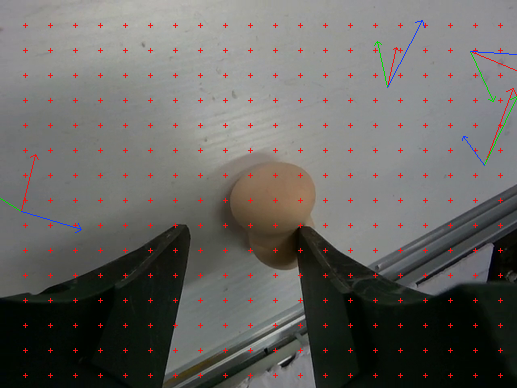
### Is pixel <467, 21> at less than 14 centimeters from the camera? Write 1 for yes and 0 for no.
0

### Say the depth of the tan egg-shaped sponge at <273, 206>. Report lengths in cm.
about 13.3 centimeters

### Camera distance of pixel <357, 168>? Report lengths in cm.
about 18.6 centimeters

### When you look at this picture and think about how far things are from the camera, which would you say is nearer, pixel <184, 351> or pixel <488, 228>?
pixel <184, 351>

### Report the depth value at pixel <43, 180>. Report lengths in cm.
about 12.1 centimeters

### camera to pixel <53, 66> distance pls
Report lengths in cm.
about 11.1 centimeters

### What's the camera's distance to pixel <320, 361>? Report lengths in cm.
about 9.5 centimeters

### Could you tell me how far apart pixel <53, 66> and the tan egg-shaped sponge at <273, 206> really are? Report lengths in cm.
about 9.6 centimeters

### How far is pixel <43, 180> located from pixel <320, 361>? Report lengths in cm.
about 11.9 centimeters

